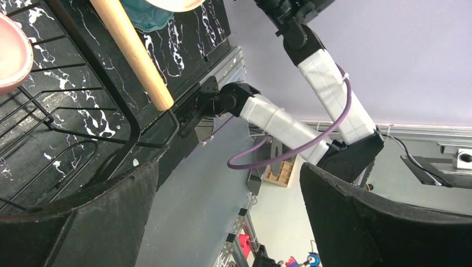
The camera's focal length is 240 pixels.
[request] From the jaws, how far left or right is the round plate located at [15, 45]?
A) left by 16.3 centimetres B) right by 16.3 centimetres
[reply] A
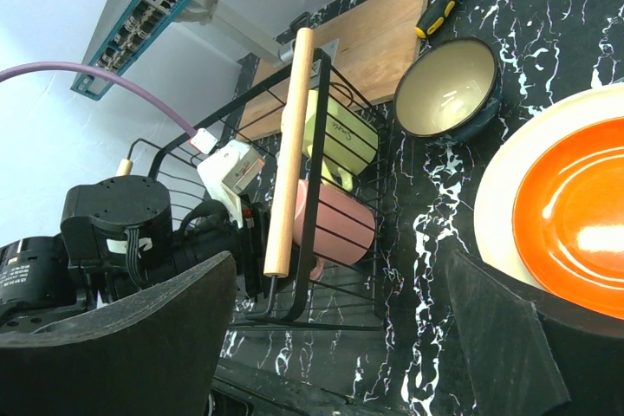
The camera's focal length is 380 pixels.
[request] From the jaws, how far left or right is the pink mug located at [345, 217] (centimetres)?
[reply] Right by 0.2 centimetres.
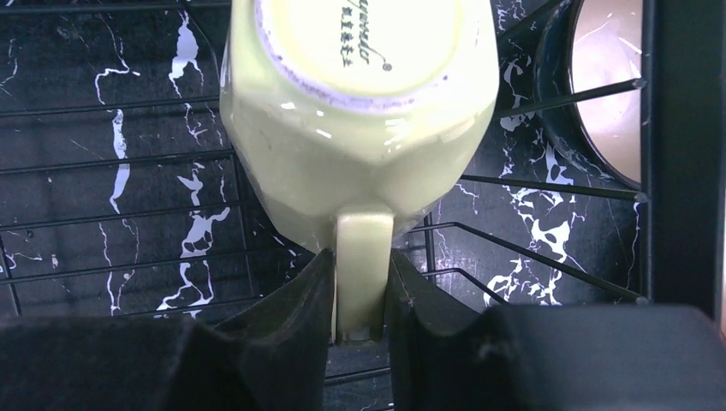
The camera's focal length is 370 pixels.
[request] From the jaws, how far left or right is the handle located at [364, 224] (centimetres)?
[reply] Right by 0.2 centimetres.
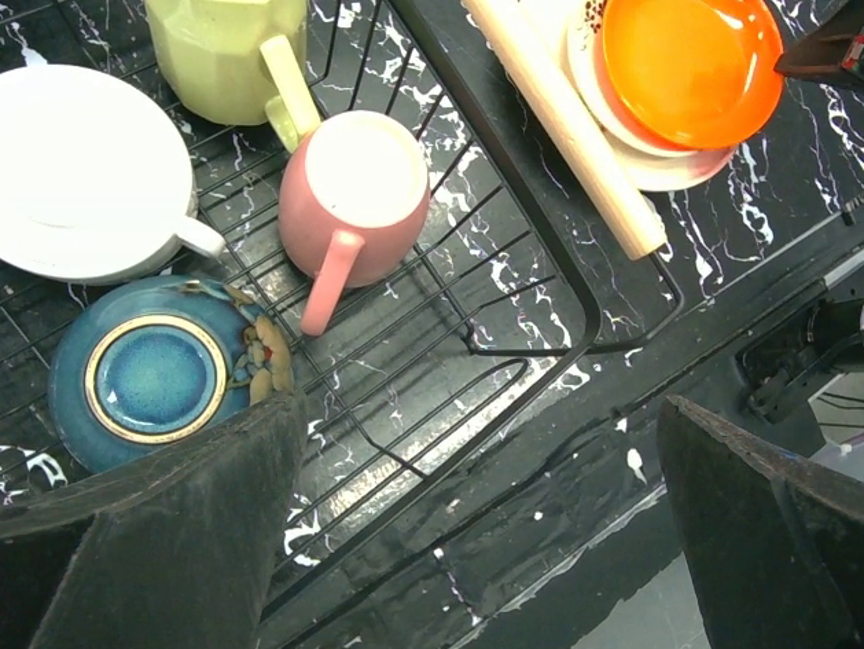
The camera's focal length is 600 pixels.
[request] From the jaws, how far left or right is the white cup located at [65, 168]?
A) left by 20.3 centimetres B) right by 20.3 centimetres
[reply] A
